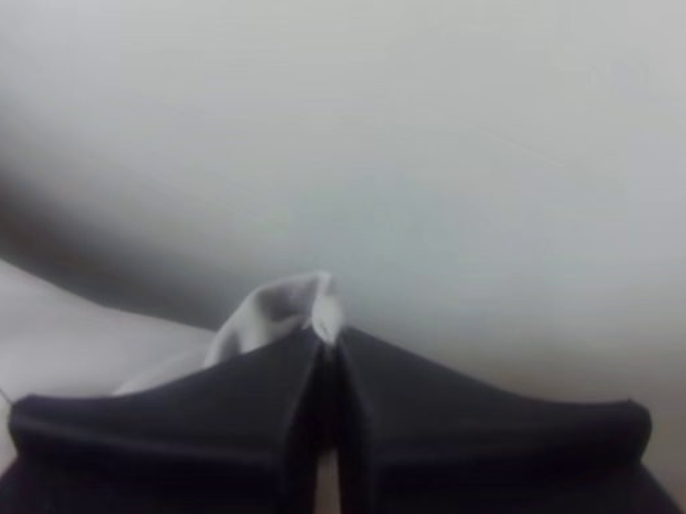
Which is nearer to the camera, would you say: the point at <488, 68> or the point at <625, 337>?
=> The point at <488, 68>
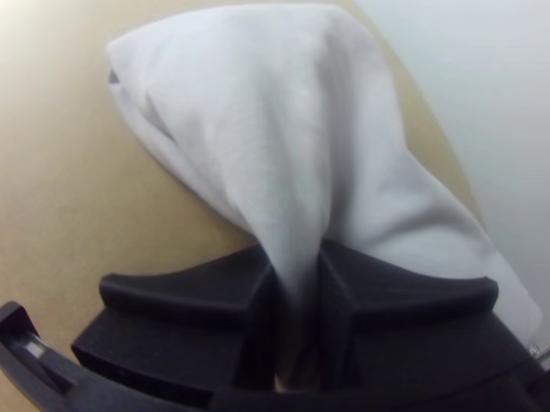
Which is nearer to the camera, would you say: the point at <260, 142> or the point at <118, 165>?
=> The point at <260, 142>
